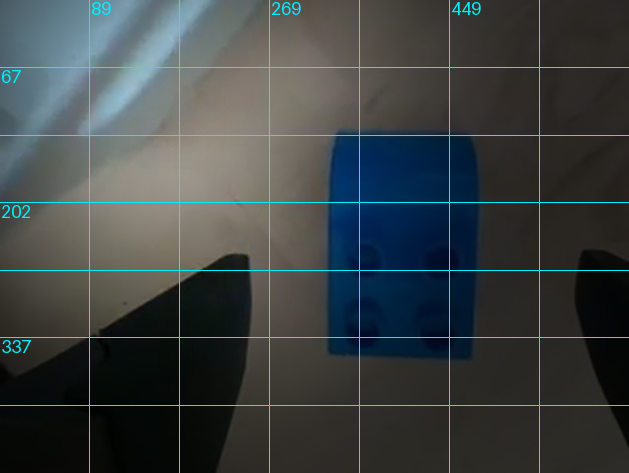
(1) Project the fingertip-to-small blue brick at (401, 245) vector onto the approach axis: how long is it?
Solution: 2.3 cm
